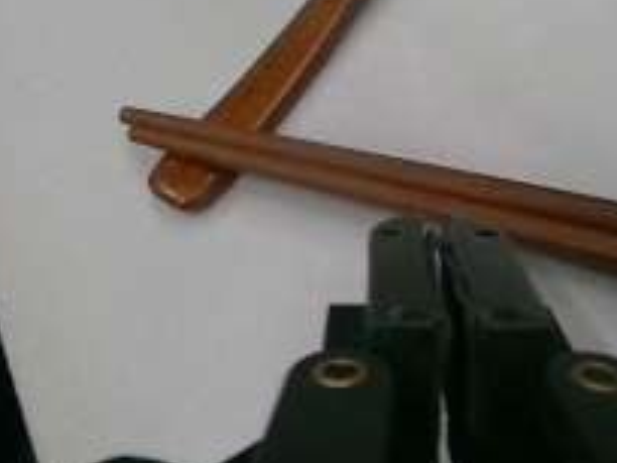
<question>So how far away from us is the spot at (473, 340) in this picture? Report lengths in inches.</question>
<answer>Depth: 2.9 in.</answer>
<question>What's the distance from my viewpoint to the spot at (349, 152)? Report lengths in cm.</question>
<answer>13.9 cm from the camera.</answer>
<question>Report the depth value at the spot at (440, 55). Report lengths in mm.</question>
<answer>It's roughly 160 mm from the lens.</answer>
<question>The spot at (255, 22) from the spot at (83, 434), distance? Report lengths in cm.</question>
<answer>Around 11.2 cm, point to point.</answer>
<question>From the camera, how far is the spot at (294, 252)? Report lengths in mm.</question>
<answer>Approximately 145 mm.</answer>
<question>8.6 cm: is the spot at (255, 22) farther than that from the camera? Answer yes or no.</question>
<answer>Yes</answer>
